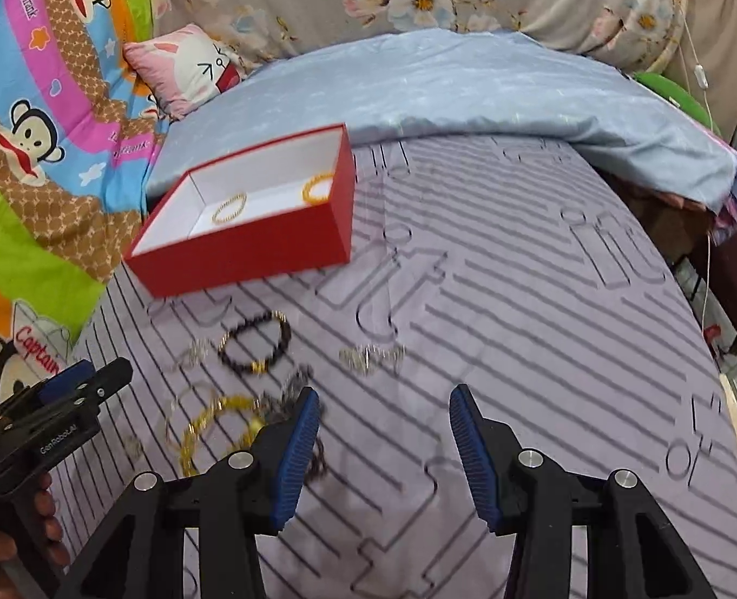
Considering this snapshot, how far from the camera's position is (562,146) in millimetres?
387

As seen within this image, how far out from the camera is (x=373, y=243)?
30.0cm

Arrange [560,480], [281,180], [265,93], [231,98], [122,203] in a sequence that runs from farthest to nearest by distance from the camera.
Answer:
[231,98]
[265,93]
[122,203]
[281,180]
[560,480]

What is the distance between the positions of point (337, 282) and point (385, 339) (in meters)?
0.070

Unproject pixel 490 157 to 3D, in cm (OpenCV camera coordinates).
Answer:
(14.8, -17.6, 36.9)

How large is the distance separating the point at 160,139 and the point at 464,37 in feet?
3.099

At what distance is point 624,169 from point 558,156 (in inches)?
5.47

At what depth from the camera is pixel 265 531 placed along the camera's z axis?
62 millimetres

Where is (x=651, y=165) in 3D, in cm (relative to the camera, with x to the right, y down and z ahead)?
(43.1, -21.6, 34.8)

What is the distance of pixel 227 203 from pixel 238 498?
42.6 centimetres

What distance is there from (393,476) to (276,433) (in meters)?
0.111

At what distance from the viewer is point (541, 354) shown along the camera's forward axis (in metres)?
0.201

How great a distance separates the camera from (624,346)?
0.187 metres

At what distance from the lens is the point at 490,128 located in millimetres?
404

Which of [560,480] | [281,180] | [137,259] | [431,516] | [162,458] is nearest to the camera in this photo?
[560,480]

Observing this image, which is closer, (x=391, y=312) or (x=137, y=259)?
(x=391, y=312)

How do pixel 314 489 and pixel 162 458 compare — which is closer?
pixel 314 489

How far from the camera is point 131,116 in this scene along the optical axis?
0.621 metres

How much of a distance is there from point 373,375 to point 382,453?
55 mm

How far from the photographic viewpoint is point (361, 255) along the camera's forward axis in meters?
0.293

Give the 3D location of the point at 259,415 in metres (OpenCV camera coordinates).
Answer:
(-0.076, 0.080, 0.214)

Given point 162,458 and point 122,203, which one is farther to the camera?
point 122,203

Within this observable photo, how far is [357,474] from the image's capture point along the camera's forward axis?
17.8 cm
